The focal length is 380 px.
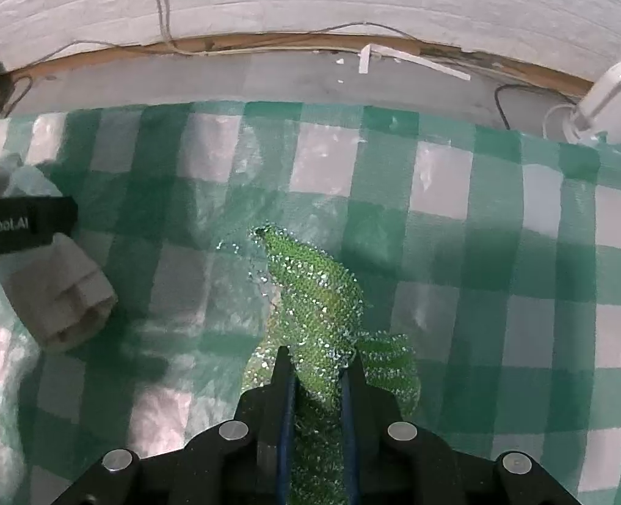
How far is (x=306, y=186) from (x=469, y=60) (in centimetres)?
70.6

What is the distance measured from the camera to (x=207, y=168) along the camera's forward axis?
18.2 centimetres

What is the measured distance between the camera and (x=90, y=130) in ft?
0.618

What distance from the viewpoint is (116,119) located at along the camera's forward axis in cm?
18.7

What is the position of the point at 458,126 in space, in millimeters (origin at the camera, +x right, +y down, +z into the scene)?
(76, -66, 178)

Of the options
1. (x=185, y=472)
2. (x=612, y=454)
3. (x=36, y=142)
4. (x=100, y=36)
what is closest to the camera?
(x=185, y=472)

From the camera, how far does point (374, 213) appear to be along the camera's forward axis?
0.179m

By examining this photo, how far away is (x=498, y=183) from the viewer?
0.174 metres

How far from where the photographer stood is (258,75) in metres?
0.689

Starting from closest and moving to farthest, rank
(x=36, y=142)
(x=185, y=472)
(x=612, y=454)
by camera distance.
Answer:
(x=185, y=472)
(x=612, y=454)
(x=36, y=142)

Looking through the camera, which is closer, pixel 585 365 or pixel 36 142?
pixel 585 365

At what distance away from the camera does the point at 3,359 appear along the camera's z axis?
16.0 cm

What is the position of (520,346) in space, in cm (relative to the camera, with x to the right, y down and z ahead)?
(10.4, 4.6, 16.3)

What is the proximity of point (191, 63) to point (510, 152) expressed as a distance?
2.415 feet

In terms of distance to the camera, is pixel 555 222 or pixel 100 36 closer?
pixel 555 222

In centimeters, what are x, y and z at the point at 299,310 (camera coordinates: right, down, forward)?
(-0.3, 1.8, 11.8)

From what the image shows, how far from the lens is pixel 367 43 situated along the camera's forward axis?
68.4 cm

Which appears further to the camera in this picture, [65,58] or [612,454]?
[65,58]

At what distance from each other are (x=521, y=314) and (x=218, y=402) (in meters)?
0.153

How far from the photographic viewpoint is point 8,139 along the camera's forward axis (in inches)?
7.57

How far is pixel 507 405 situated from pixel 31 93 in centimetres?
113.1

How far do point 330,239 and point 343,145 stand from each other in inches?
1.85

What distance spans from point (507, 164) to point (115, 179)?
21.0 cm
